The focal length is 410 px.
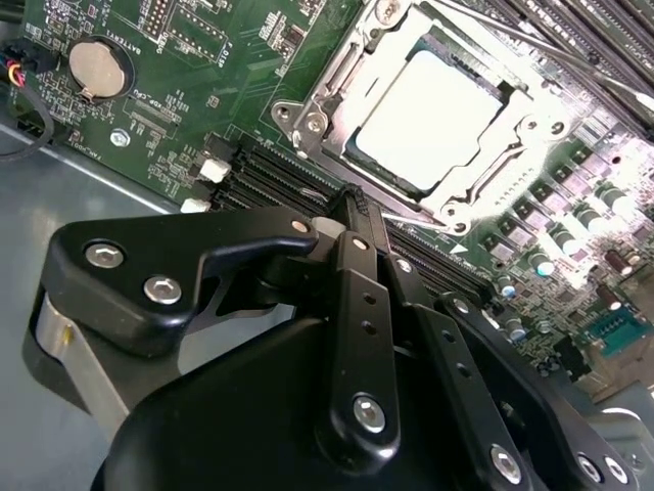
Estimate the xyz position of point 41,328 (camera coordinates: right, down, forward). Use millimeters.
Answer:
(-55, 17, 78)

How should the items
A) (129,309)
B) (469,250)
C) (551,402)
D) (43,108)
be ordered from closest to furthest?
(129,309) < (551,402) < (43,108) < (469,250)

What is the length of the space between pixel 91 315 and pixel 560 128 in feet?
0.574

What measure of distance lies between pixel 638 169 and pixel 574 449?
0.465ft

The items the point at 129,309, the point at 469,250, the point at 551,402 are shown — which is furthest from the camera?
the point at 469,250

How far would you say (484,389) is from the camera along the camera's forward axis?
0.083 meters

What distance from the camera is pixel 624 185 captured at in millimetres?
175

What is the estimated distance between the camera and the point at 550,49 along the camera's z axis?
145mm

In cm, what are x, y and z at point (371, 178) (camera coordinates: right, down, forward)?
(1.9, -2.7, 17.1)

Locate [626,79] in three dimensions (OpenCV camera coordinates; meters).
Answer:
(0.112, -0.061, 0.149)

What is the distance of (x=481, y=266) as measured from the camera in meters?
0.201

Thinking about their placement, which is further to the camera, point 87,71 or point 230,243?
point 87,71

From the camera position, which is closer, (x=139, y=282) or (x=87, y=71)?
(x=139, y=282)

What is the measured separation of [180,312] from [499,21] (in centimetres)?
14.2

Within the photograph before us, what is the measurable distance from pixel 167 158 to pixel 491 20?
0.450ft

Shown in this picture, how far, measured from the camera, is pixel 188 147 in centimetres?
17.2

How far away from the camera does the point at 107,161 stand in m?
0.176

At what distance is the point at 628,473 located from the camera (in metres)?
0.084

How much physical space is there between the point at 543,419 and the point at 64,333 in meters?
0.101

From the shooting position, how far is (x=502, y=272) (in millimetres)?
203

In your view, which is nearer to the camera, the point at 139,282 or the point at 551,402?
the point at 139,282

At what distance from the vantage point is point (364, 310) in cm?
9.0

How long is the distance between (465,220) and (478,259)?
2.6 cm
